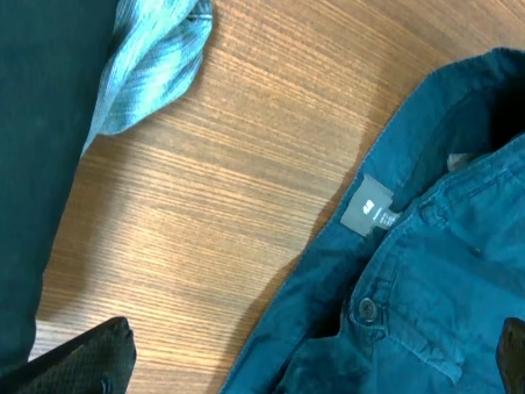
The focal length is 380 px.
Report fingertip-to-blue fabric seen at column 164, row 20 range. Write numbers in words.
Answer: sixteen centimetres
